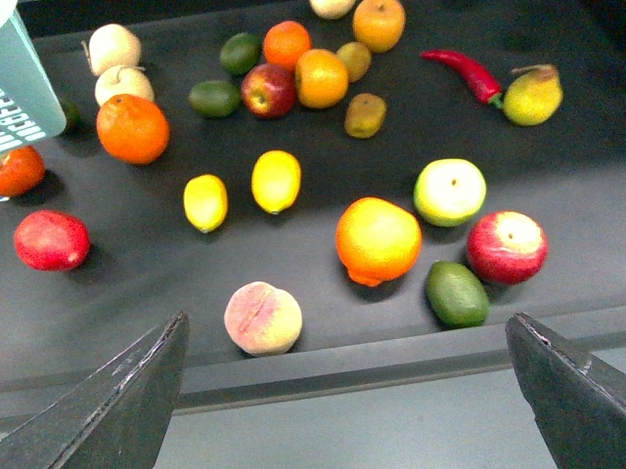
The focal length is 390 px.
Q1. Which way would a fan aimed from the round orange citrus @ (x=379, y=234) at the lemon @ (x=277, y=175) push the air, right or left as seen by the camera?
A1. left

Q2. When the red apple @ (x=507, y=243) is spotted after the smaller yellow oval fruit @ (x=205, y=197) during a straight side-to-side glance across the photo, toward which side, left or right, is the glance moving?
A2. right

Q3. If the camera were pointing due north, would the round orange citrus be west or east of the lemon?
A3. east

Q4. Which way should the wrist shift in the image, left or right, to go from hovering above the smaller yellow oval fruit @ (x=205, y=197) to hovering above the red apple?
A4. right

